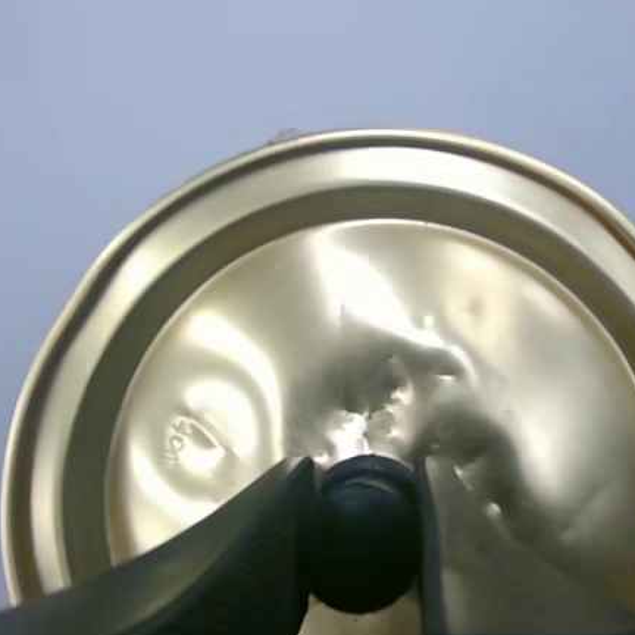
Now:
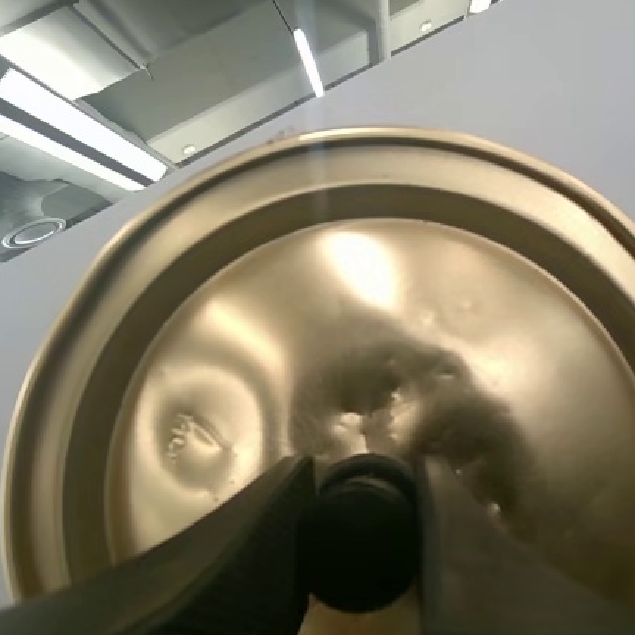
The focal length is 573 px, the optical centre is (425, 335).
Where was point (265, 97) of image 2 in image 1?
out of view
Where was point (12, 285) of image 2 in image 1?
out of view
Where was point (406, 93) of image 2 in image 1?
out of view
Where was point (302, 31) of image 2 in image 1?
out of view
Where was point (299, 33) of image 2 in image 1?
out of view
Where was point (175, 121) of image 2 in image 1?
out of view
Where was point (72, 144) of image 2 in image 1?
out of view
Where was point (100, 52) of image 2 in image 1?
out of view
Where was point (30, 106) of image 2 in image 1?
out of view
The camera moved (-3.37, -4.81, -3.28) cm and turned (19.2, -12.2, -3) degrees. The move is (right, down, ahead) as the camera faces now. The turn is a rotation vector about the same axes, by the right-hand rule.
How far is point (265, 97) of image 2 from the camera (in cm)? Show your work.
Same point in image 1: out of view, so can't triangulate
Depth ≈ 307.3 cm
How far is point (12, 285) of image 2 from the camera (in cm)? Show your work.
Same point in image 1: out of view, so can't triangulate
Depth ≈ 34.5 cm
